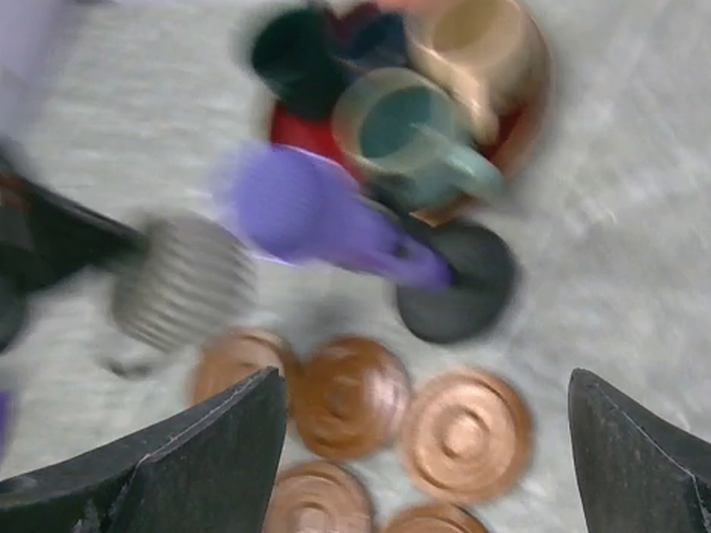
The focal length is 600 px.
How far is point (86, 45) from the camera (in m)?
0.803
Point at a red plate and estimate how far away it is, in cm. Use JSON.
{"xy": [520, 127], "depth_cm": 53.8}
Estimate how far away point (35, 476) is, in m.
0.080
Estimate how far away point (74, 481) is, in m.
0.076
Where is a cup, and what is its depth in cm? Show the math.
Position in the image: (399, 128)
Endpoints: (376, 180), (458, 114)
Size in the image = sqrt((458 - 376)^2 + (180 - 114)^2) = 105 px
Real size ≈ 8.7 cm
Distance from the camera = focal length * real size / size in the image = 600 * 8.7 / 105 = 49.7 cm
